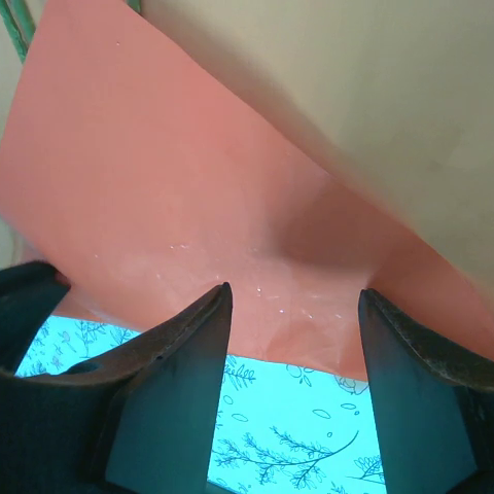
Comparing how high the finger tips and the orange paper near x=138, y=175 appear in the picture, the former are lower.
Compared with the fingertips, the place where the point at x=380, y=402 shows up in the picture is lower.
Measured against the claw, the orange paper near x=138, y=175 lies left.
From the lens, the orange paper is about 0.179 m away.
